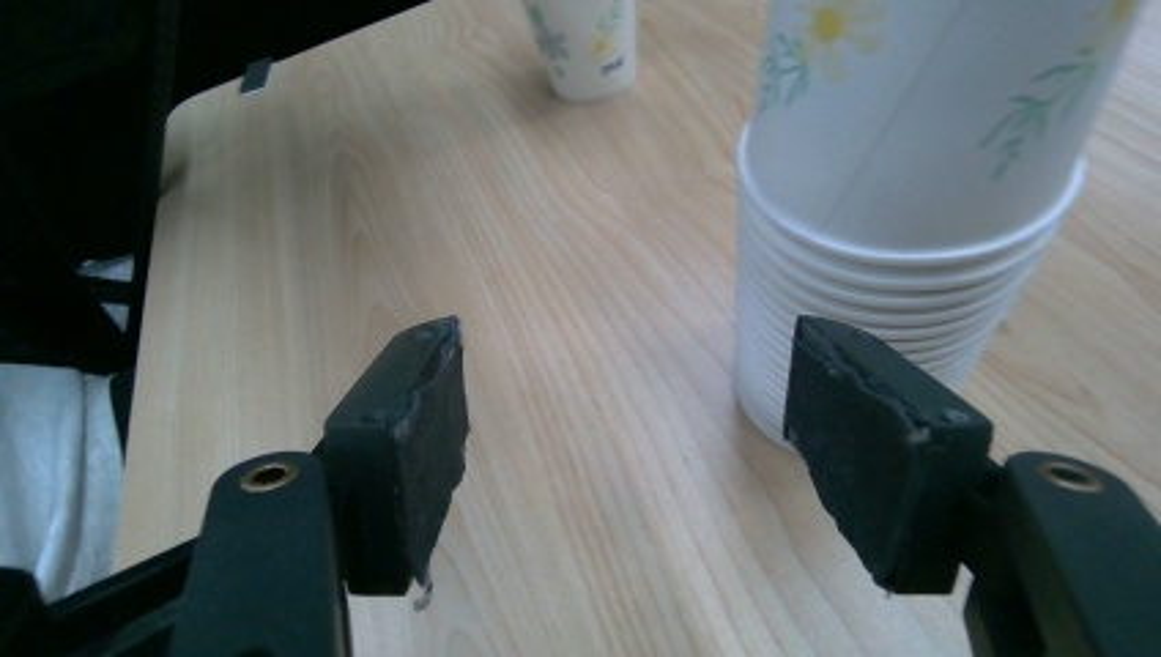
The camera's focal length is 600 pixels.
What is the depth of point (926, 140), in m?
0.104
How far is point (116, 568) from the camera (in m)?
0.233
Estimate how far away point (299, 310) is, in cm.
30.0
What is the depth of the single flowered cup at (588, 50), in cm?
35.0
